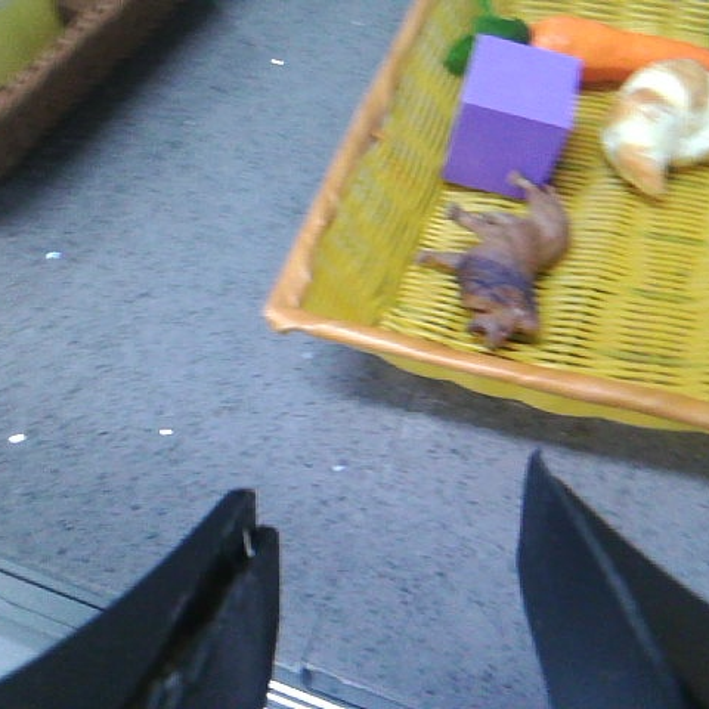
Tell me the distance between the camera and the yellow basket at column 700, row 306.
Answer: Estimated at 0.383 m.
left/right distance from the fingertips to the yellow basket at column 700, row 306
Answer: Close to 0.163 m to the right.
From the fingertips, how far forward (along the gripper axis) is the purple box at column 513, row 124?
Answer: About 0.305 m along the axis.
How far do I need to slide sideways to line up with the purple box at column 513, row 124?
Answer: Roughly 0.066 m to the right.
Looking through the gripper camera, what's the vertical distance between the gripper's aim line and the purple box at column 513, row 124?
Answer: I'd say 0.041 m up.
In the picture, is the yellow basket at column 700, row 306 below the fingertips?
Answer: No.
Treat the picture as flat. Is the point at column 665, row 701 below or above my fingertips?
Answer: The point at column 665, row 701 appears below the fingertips in the picture.
